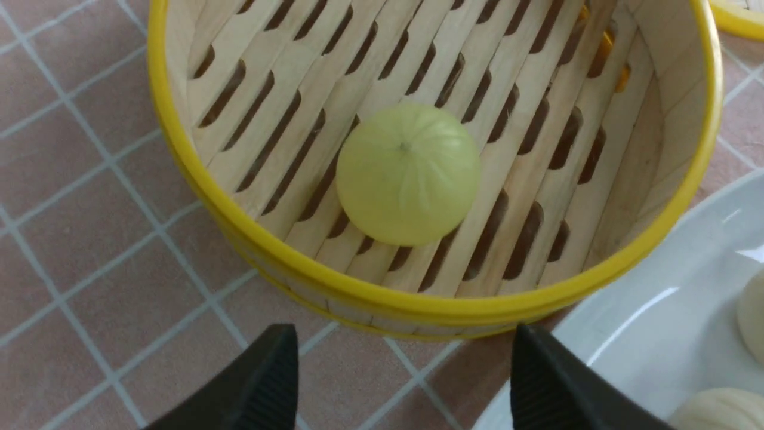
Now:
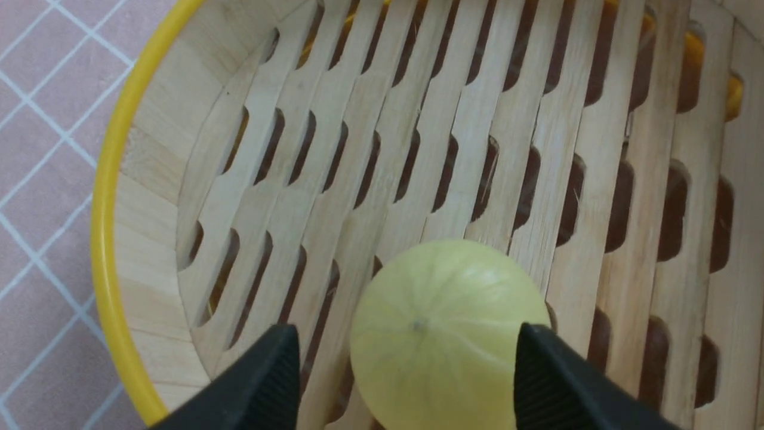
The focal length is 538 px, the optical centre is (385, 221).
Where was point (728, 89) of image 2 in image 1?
[621, 72]
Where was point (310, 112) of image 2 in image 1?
out of view
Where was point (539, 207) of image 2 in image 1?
[482, 113]
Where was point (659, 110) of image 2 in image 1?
[576, 71]
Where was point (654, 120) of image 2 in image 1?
[571, 77]
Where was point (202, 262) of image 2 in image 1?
[210, 78]
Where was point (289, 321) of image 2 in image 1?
[278, 143]
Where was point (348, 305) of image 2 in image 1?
[328, 143]
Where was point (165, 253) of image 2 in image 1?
[184, 58]
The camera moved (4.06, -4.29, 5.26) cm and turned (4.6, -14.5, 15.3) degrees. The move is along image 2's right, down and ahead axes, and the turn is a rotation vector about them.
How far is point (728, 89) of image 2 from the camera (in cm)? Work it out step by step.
Match in image 1: (621, 72)
Lens distortion: small
With the camera's turn undone = (621, 72) rotated by (-4.6, 14.5, -15.3) degrees = (745, 16)
Shift in y = 16 - 89 = -73 px
Pixels from centre = 16 - 221 = -205 px
Depth = (focal length * move down - pixels from centre * move ahead) / shift = (538 * (-4.29) - (-205) * 5.26) / (-73) = (-2308.02 - (-1078.3)) / (-73) = -1229.72 / (-73) = 16.8 cm
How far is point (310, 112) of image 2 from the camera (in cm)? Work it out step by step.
Match in image 1: out of view, so can't triangulate
Depth by eye: about 21.2 cm
